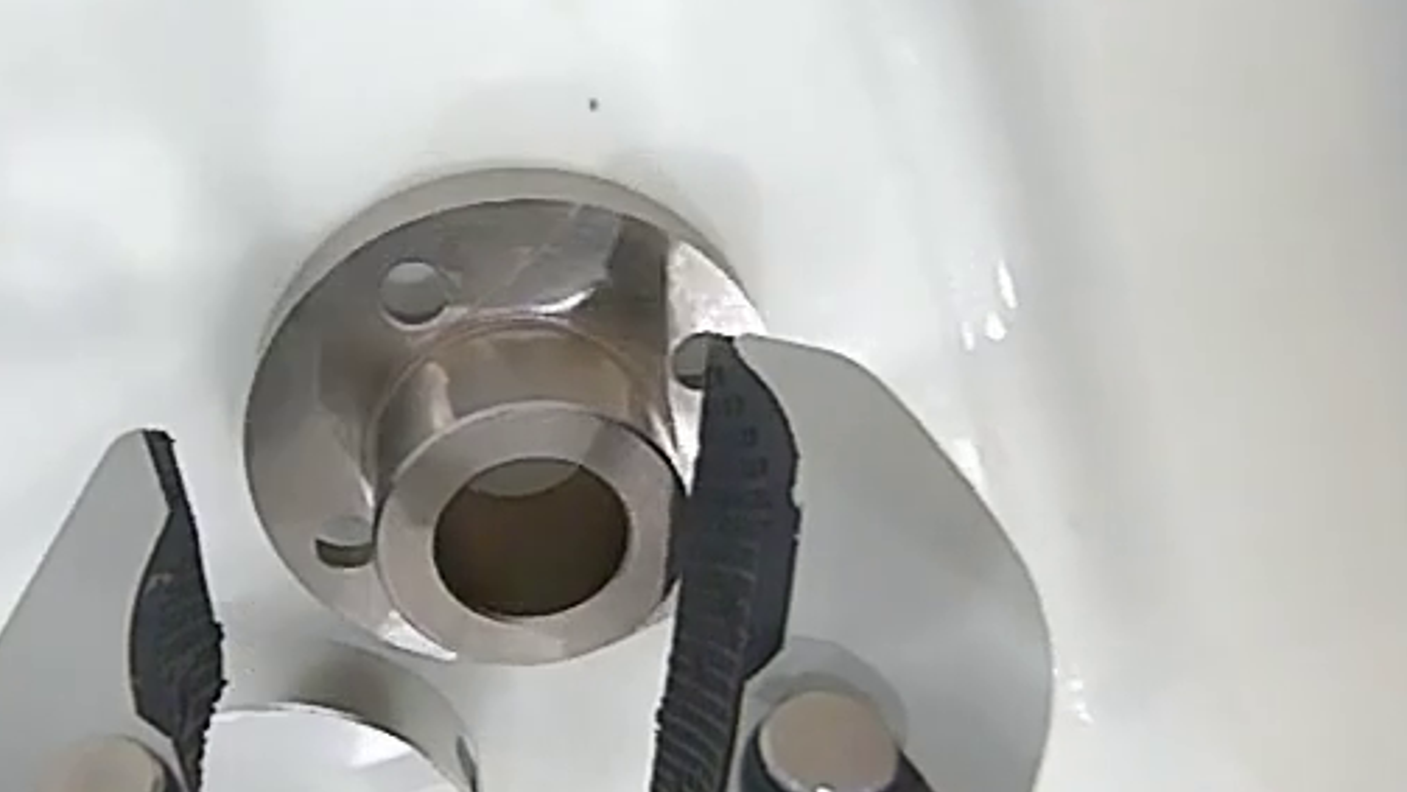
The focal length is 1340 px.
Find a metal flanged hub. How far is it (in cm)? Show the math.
Pixel: (468, 435)
Edges: (413, 650), (554, 176)
Apparent size = sqrt((554 - 413)^2 + (650 - 176)^2) = 495 px
True size: about 4.8 cm
Distance from the camera = focal length * true size / apparent size = 1340 * 4.8 / 495 = 13.0 cm
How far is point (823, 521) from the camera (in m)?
0.10
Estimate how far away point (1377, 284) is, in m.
0.14
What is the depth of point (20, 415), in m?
0.14
